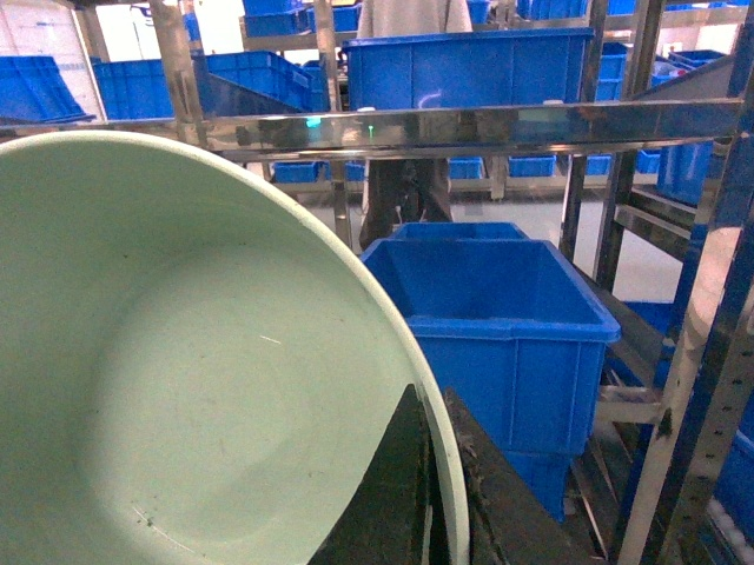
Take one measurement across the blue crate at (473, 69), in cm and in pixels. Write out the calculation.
Physical size ≈ 43.9 cm
Endpoints: (349, 76), (581, 63)
Apparent size = sqrt((581 - 349)^2 + (76 - 63)^2) = 232 px
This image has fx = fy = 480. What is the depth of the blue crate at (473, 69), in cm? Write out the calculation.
Distance = focal length * physical size / apparent size = 480 * 43.9 / 232 = 90.8 cm
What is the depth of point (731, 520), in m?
0.879
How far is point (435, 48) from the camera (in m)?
0.893
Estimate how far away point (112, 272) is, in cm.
11.2
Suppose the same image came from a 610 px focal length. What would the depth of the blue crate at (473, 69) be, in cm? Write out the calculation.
Distance = focal length * physical size / apparent size = 610 * 43.9 / 232 = 115.4 cm
